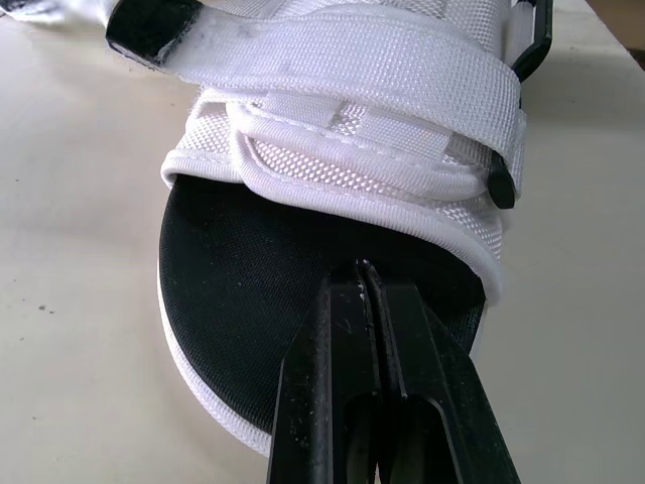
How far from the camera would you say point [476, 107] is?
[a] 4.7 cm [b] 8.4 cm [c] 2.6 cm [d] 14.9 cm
[b]
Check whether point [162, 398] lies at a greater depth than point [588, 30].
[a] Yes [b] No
[b]
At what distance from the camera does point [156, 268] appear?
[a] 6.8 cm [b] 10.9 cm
[b]
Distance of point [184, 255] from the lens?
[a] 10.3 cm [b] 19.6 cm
[a]
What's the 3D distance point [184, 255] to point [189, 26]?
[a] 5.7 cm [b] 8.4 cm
[a]
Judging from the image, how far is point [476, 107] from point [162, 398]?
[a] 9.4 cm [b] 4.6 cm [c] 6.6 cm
[a]
